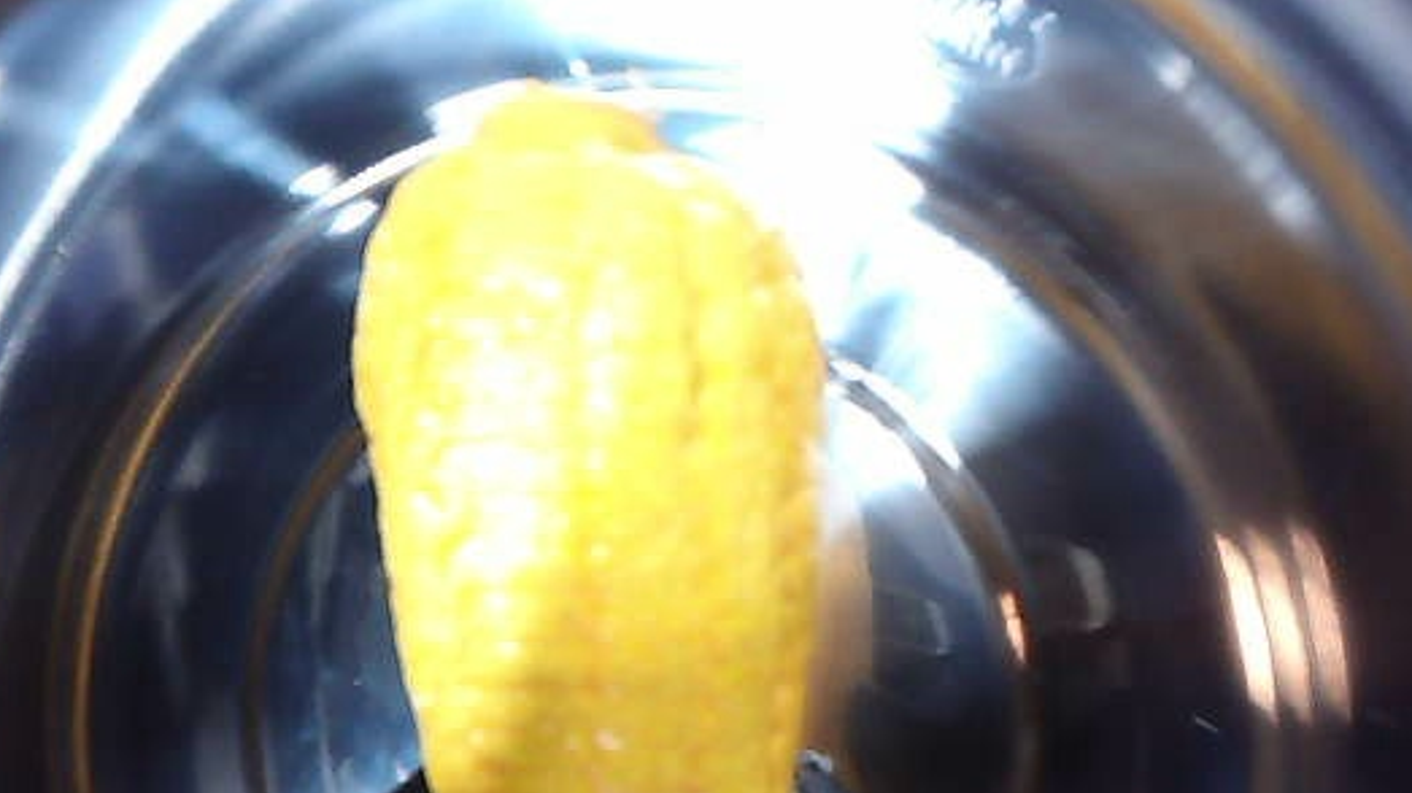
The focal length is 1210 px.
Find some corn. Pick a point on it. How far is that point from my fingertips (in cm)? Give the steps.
Where the fingertips would meet: pixel (633, 786), depth ≈ 13.4 cm
Corn: pixel (592, 640), depth ≈ 10.2 cm
Forward = object depth − fingertip depth = 10.2 − 13.4 = -3.2 cm
Right of the fingertips ≈ -0.3 cm
Down from the fingertips ≈ -1.8 cm
Total distance = √(forward² + right² + down²) = √((-3.2)² + (-0.3)² + (-1.8)²) = 3.7 cm
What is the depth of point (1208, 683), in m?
0.151
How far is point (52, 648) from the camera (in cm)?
18.2
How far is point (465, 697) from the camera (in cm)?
10.6
